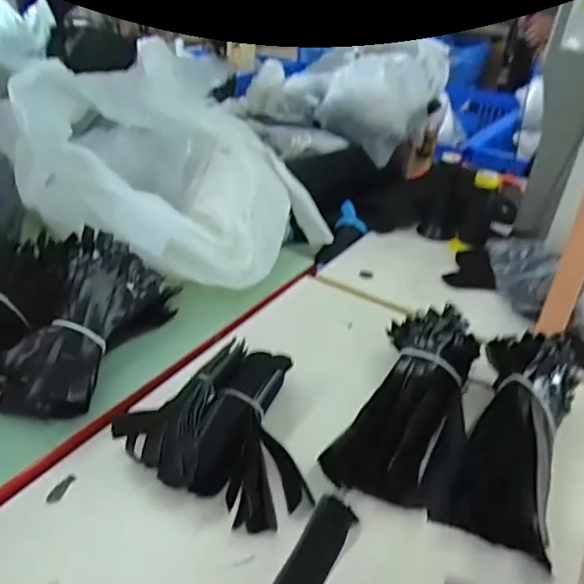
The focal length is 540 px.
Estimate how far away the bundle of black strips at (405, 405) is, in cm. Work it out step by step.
Edges: (452, 304), (352, 489)
Physical size ≈ 19.9 cm
Apparent size = √((452 - 352)² + (489 - 304)²) = 210 px
Depth = focal length × physical size / apparent size = 540 × 19.9 / 210 = 51.2 cm
